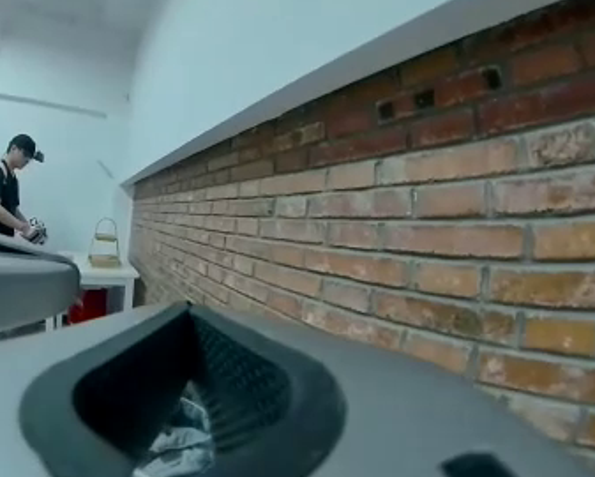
measured depth of pixel (424,11) (cm) = 27.9
direct distance pixel (403,271)–pixel (401,218) (cm) = 8.8
range pixel (382,152) to pixel (444,179) (cm) = 12.4
